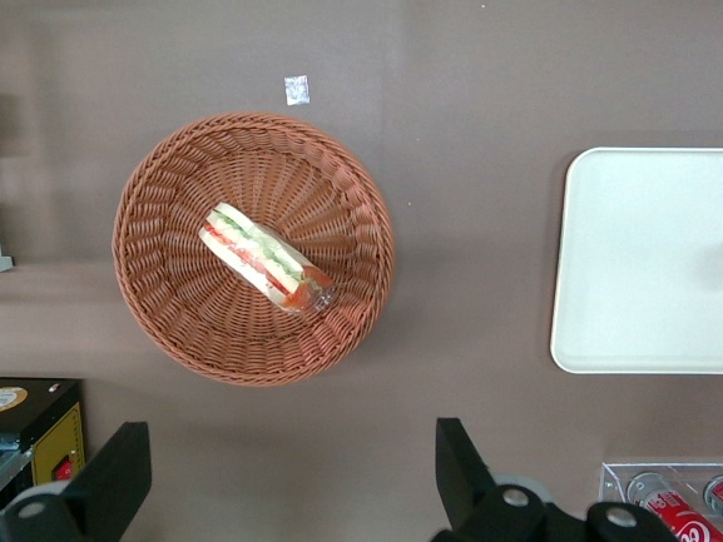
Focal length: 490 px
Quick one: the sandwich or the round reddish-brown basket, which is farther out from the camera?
the round reddish-brown basket

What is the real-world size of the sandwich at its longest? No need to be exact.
16 cm

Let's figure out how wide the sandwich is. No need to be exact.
5 cm

